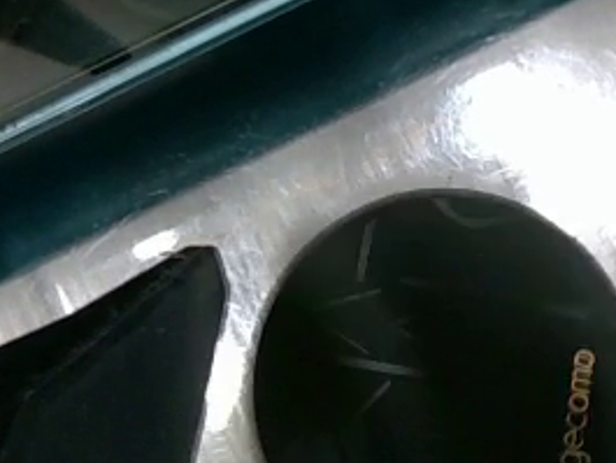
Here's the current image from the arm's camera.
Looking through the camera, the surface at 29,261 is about 0.195 meters away.
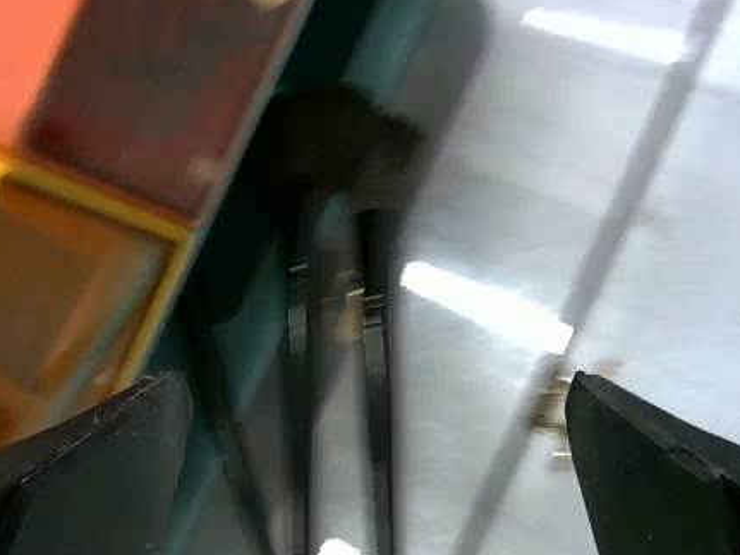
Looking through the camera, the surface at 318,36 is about 0.295 meters away.
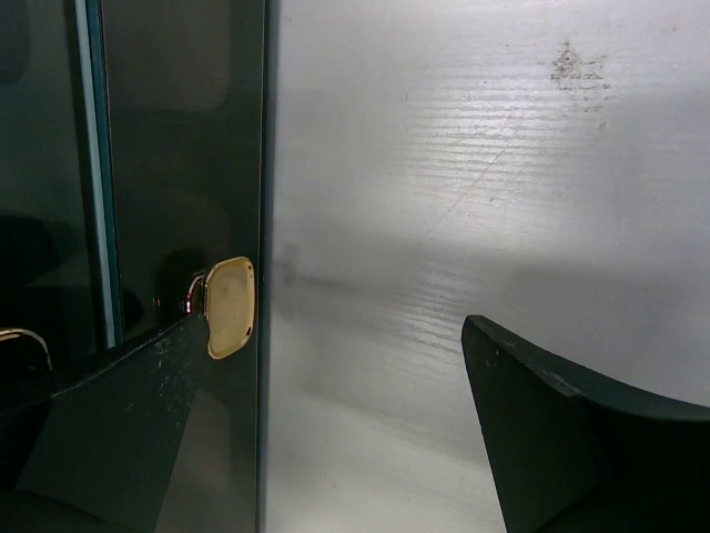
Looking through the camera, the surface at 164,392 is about 0.117 meters away.
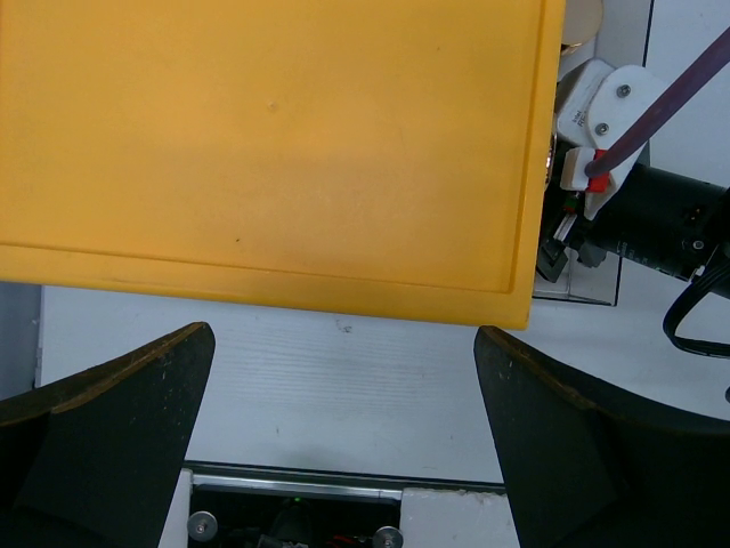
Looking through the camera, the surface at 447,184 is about 0.182 meters away.
